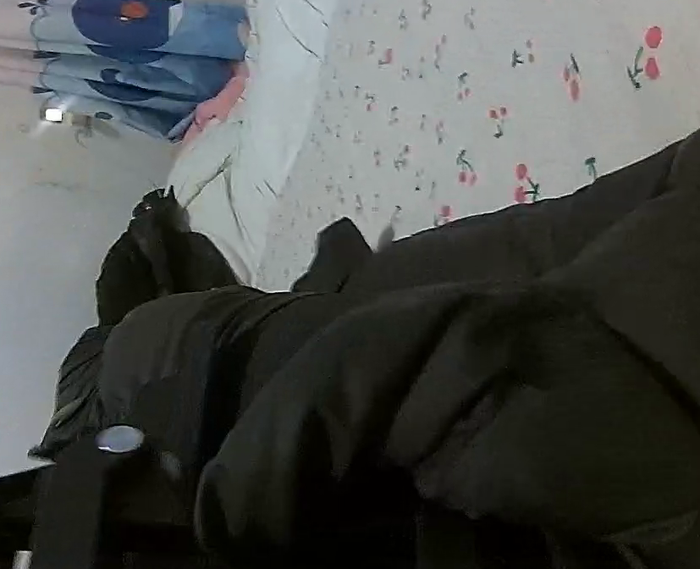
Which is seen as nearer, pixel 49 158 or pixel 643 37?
pixel 643 37

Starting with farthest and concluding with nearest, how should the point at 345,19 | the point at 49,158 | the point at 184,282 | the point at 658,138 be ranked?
the point at 49,158
the point at 184,282
the point at 345,19
the point at 658,138

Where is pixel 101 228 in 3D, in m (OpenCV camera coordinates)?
(-0.749, -0.160, 1.446)

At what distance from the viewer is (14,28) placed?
2.698 ft

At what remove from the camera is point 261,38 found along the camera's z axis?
80.2 cm

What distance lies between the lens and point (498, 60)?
234mm

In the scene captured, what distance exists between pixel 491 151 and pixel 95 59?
103.5cm

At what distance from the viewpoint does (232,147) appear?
1008 millimetres

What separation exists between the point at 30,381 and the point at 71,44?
2.862 ft

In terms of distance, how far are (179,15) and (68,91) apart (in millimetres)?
323

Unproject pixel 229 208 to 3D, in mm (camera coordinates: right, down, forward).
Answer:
(-237, -149, 1008)

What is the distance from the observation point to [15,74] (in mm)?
937

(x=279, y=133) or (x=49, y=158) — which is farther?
(x=49, y=158)

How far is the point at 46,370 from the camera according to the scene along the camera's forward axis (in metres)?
1.21

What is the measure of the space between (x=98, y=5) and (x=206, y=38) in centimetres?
24.6

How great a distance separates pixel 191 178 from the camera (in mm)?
1057

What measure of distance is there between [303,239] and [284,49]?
305 mm

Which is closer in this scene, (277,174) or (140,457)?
(140,457)

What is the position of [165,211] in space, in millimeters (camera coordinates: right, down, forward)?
(-379, -148, 1022)

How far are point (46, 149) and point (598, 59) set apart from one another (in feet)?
4.98

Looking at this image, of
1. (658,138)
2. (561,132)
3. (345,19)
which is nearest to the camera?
(658,138)

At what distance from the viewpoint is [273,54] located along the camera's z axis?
748mm

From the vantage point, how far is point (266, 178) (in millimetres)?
853
